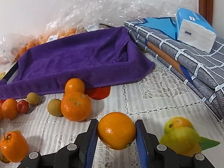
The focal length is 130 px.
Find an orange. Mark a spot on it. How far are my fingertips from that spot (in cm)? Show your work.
Where the fingertips would meet: pixel (118, 125), depth ≈ 12.9 cm
Orange: pixel (116, 130), depth ≈ 9.8 cm
Forward = object depth − fingertip depth = 9.8 − 12.9 = -3.1 cm
Right of the fingertips ≈ -0.2 cm
Down from the fingertips ≈ -0.5 cm
Straight-line distance = √(forward² + right² + down²) = √((-3.1)² + (-0.2)² + (-0.5)²) = 3.1 cm
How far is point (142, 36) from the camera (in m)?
0.27
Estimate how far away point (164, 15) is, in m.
0.41
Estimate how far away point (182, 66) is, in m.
0.18
